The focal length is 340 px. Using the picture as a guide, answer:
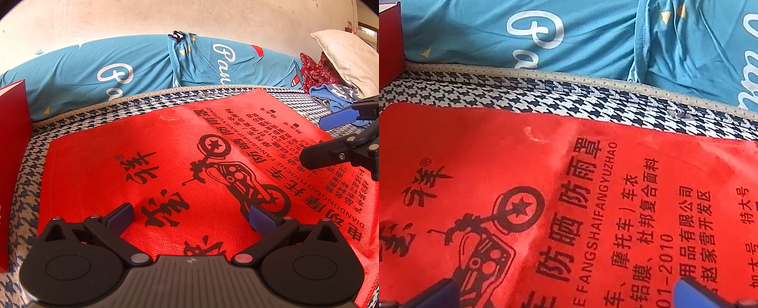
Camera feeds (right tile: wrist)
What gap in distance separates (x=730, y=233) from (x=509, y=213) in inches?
7.03

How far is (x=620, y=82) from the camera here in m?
0.428

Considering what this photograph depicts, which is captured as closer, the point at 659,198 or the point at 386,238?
the point at 386,238

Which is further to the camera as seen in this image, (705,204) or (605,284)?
(705,204)

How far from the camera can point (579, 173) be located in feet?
0.963

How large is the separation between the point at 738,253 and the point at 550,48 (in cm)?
35.0

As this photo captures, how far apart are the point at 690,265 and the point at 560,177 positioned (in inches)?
5.04

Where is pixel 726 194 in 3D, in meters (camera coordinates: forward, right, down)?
(0.283, 0.143, 0.033)

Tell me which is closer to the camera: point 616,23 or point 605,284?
point 605,284

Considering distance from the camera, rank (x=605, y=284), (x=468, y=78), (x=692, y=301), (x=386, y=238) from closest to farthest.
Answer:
1. (x=692, y=301)
2. (x=605, y=284)
3. (x=386, y=238)
4. (x=468, y=78)

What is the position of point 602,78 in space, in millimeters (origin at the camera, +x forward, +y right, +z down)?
(435, 44, -97)

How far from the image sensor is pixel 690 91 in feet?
1.395

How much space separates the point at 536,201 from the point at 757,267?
0.597 feet

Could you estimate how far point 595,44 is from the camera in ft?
1.442

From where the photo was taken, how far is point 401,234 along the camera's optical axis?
9.51 inches

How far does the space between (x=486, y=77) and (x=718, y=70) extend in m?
0.315

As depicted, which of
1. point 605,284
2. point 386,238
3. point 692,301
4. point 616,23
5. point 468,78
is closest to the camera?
point 692,301

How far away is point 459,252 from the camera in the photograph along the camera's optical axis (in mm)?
230

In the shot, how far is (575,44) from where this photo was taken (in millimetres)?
447

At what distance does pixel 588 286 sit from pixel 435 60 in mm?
423

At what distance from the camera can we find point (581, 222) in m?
0.256

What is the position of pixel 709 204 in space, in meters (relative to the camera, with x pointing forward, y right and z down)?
(0.275, 0.123, 0.041)

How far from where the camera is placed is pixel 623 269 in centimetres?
22.4
